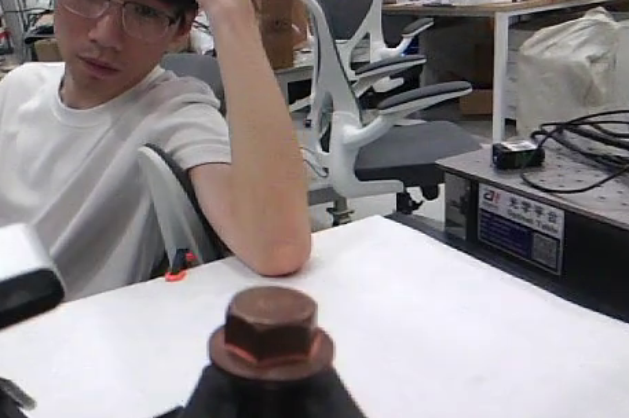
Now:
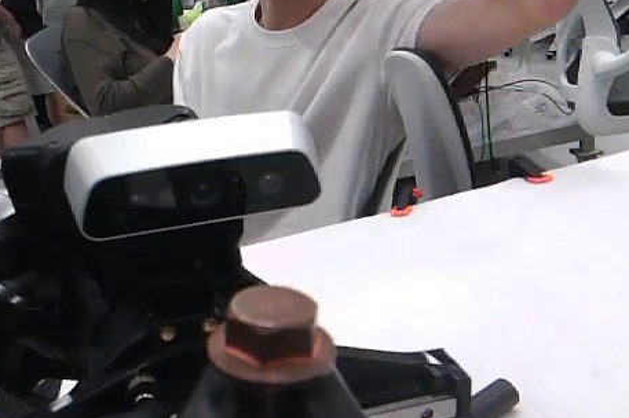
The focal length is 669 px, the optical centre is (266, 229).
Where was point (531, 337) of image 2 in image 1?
hidden
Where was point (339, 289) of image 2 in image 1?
[115, 360]
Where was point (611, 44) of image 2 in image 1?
[355, 119]
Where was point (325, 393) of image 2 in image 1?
on the gripper
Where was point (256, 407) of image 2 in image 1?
on the gripper
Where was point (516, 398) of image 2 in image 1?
out of view
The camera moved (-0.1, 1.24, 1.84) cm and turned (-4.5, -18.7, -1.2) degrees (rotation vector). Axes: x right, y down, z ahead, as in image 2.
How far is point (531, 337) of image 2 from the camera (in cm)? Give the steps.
In image 1: hidden, so can't triangulate
Depth: about 44.1 cm
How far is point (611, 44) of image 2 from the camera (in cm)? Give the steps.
In image 1: (355, 119)
Lens distortion: small
Without the rotation = (355, 119) rotated by (4.5, 18.7, 1.2) degrees = (604, 53)
Shift in y = 53 - 44 = 9 px, too small to triangulate
Depth: about 169.5 cm
